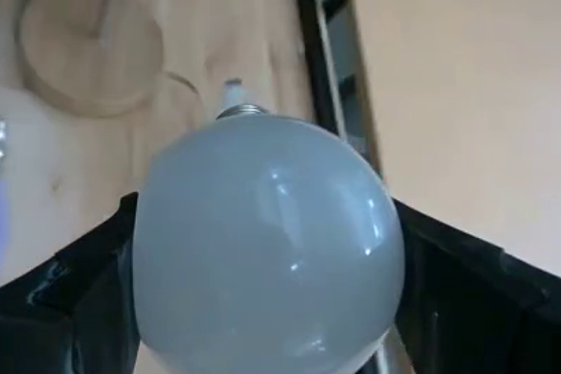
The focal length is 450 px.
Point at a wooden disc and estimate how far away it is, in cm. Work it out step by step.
Pixel: (93, 74)
Edge pixels: (19, 30), (162, 71)
Size in pixels = sqrt((162 - 19)^2 + (71 - 30)^2) = 149 px
True size: about 13.5 cm
Depth = focal length * true size / size in pixels = 450 * 13.5 / 149 = 40.8 cm
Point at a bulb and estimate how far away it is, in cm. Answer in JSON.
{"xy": [269, 265], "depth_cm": 7.9}
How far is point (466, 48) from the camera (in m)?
0.803
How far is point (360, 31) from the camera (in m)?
0.695
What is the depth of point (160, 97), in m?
0.483
